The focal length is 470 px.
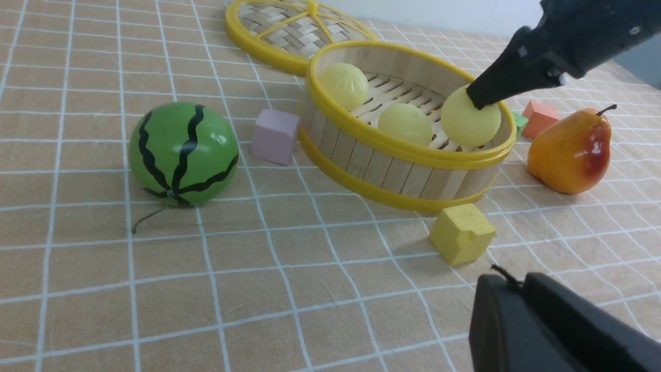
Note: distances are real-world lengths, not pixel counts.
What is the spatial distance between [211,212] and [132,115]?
13.8 centimetres

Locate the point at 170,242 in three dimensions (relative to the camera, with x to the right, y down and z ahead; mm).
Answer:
(-113, 35, 327)

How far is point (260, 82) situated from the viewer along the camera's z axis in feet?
1.762

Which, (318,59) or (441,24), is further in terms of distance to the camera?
(441,24)

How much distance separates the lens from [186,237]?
13.15 inches

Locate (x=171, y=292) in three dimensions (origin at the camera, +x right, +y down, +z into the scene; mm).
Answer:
(-103, 64, 297)

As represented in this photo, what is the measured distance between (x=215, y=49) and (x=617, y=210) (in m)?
0.498

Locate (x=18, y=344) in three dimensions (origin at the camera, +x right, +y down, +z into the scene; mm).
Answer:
(-167, 81, 249)

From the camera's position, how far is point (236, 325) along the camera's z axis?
29.1 centimetres

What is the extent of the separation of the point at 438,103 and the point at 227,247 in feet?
1.080

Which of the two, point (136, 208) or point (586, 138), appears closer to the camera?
point (136, 208)

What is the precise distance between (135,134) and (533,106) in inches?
18.31

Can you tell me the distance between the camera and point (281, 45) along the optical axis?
586 millimetres

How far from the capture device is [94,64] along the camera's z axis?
47.2cm

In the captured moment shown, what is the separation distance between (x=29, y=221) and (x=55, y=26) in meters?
0.301

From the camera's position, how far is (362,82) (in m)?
0.470

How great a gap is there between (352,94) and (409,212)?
0.129 m

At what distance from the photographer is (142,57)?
1.671 ft

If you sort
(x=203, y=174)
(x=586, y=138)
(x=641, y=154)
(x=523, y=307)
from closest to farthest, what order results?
(x=523, y=307) < (x=203, y=174) < (x=586, y=138) < (x=641, y=154)

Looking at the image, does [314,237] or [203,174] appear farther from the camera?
[314,237]

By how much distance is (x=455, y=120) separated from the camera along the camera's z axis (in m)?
0.445

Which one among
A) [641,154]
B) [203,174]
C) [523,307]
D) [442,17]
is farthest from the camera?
[442,17]

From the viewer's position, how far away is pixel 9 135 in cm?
36.5
